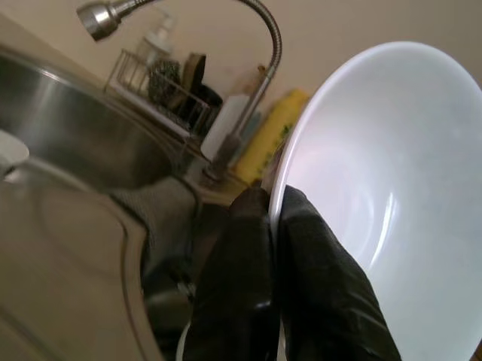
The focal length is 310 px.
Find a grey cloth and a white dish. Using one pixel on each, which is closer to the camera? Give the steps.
Grey cloth: pixel (166, 206), depth ≈ 32.0 cm
White dish: pixel (384, 148), depth ≈ 14.6 cm
Comparison: 14.6 < 32.0
Closer to the camera: white dish
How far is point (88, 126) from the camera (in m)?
0.534
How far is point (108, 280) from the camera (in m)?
0.190
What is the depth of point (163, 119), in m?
0.547
